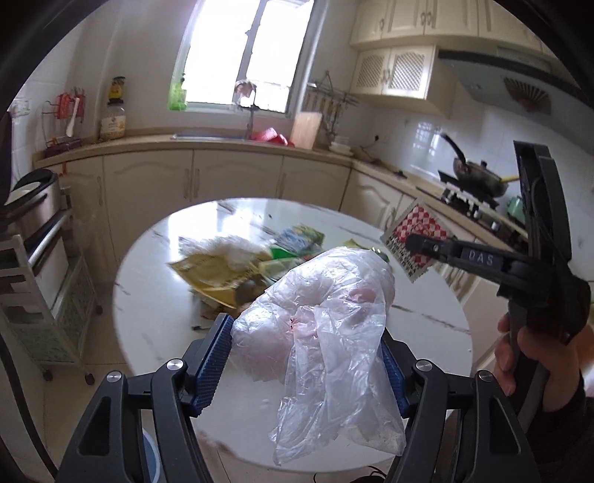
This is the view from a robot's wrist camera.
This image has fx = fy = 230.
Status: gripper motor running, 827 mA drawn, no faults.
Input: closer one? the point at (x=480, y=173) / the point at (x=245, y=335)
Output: point at (x=245, y=335)
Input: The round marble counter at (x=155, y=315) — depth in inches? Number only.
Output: 9.2
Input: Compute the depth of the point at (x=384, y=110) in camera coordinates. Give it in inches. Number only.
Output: 60.4
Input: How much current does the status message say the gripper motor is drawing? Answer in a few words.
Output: 827 mA
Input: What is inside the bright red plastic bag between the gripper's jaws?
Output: The plastic bag between the jaws is clear and whitish, not bright red.
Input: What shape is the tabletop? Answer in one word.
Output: Round
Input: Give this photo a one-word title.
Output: Kitchen
